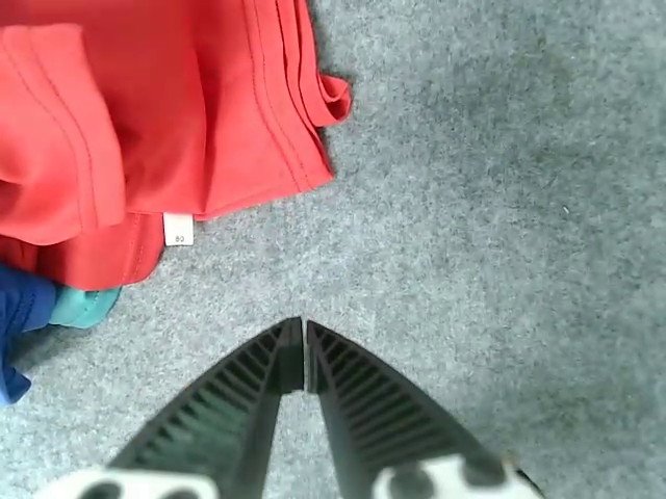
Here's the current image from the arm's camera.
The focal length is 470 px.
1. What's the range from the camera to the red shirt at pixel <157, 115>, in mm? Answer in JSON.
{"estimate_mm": 195}
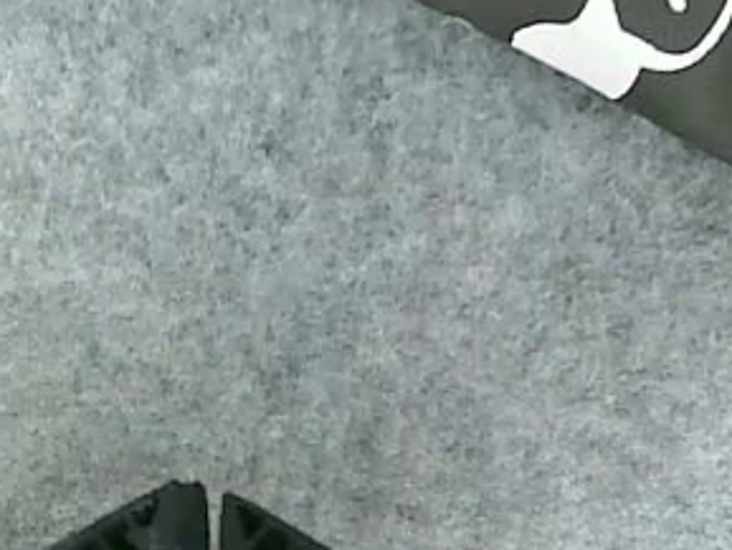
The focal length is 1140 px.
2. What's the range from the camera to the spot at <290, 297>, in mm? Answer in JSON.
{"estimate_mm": 218}
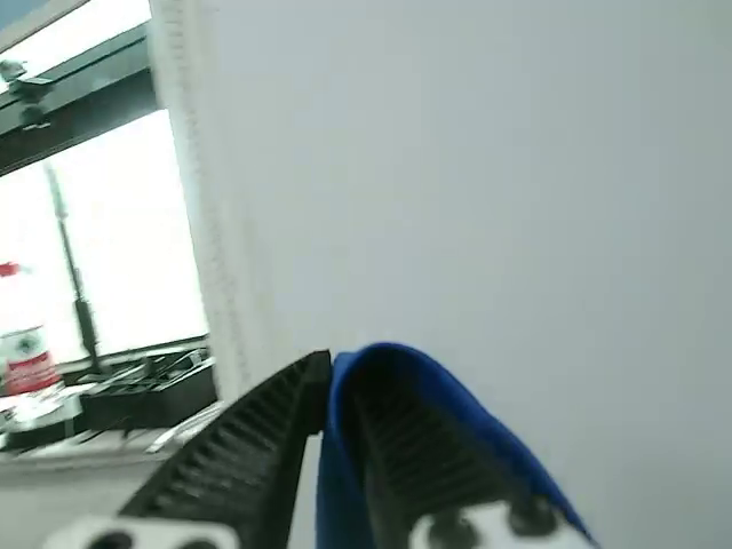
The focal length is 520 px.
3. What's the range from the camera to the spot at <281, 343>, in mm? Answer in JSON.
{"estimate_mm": 674}
